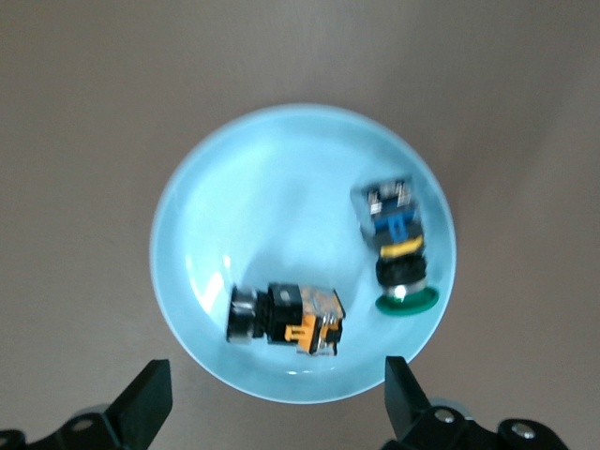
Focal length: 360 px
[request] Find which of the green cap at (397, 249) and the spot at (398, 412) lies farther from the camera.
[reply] green cap at (397, 249)
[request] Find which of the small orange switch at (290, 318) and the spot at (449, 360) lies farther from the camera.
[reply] spot at (449, 360)
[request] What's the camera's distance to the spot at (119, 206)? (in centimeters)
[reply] 23
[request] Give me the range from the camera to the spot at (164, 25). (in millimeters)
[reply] 216
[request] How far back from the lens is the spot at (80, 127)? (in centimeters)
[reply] 23
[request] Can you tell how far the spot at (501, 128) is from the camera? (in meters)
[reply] 0.23
